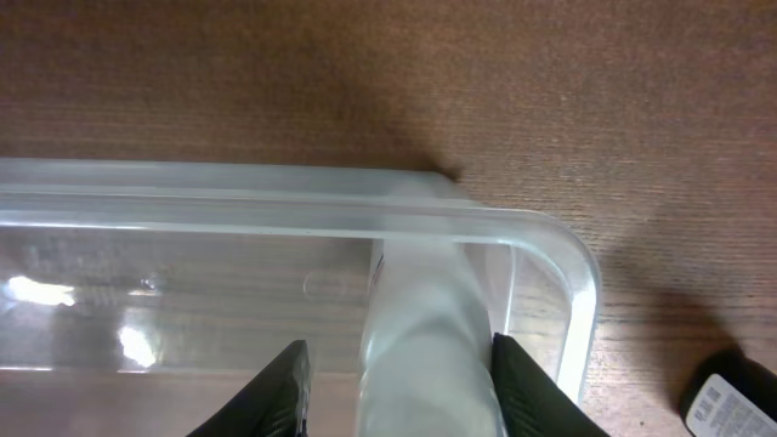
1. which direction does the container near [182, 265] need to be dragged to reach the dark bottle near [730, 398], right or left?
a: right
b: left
a: right
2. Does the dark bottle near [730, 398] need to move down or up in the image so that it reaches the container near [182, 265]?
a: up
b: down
a: up
